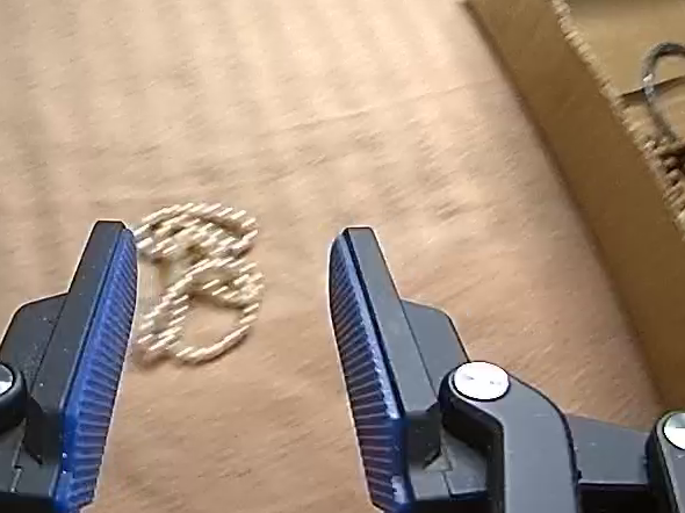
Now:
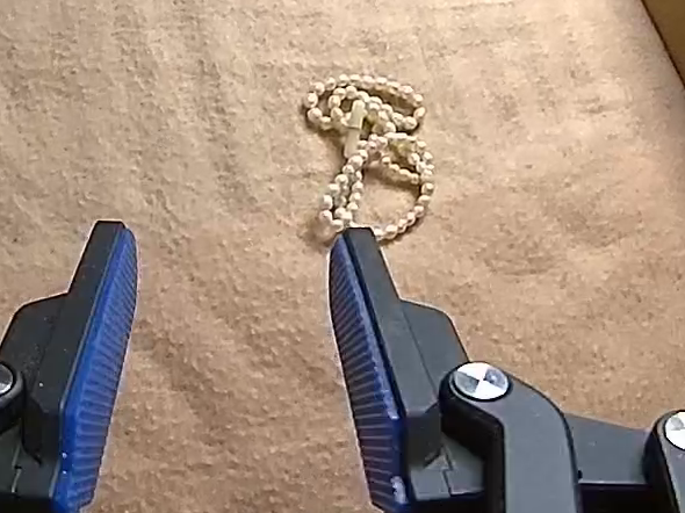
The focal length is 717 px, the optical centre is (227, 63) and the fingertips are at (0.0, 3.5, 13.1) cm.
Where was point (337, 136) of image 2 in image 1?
[164, 265]
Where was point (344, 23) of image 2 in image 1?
[179, 155]
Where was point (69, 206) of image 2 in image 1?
out of view
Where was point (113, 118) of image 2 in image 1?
out of view
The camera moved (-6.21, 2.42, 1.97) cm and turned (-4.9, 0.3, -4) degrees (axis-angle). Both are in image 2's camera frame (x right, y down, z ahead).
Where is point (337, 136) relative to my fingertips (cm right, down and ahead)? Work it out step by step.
Same point in image 1: (164, 265)
Lens distortion: small
Without the rotation = (164, 265) rotated by (4.9, -0.3, 4) degrees = (150, 195)
Disparity in x = 150 - 337 = -187 px
Pixels from centre = 150 - 227 = -77 px
Depth = (focal length · move right - pixels from centre · move ahead) / disparity = (717 · (-6.21) - (-77) · 1.97) / (-187) = (-4452.57 - (-151.69)) / (-187) = -4300.88 / (-187) = 23.0 cm
Right of the camera = (x - centre x) · depth / focal length = (337 - 227) · 23.0 / 717 = 3.5 cm
Down from the camera = (y - centre y) · depth / focal length = (136 - 63) · 23.0 / 717 = 2.3 cm
From the fingertips = (right, down, depth) - fingertips = (3.5, 2.3, 23.0) - (0.0, 3.5, 13.1) = (3.5, -1.2, 9.9) cm
Between the fingers? no
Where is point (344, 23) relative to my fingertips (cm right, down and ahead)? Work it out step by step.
Same point in image 1: (179, 155)
Lens distortion: small
Without the rotation = (179, 155) rotated by (4.9, -0.3, 4) degrees = (171, 90)
Disparity in x = 171 - 344 = -173 px
Pixels from centre = 171 - 227 = -56 px
Depth = (focal length · move right - pixels from centre · move ahead) / disparity = (717 · (-6.21) - (-56) · 1.97) / (-173) = (-4452.57 - (-110.32)) / (-173) = -4342.25 / (-173) = 25.1 cm
Right of the camera = (x - centre x) · depth / focal length = (344 - 227) · 25.1 / 717 = 4.1 cm
Down from the camera = (y - centre y) · depth / focal length = (23 - 63) · 25.1 / 717 = -1.4 cm
From the fingertips = (right, down, depth) - fingertips = (4.1, -1.4, 25.1) - (0.0, 3.5, 13.1) = (4.1, -4.9, 12.0) cm
Between the fingers? no
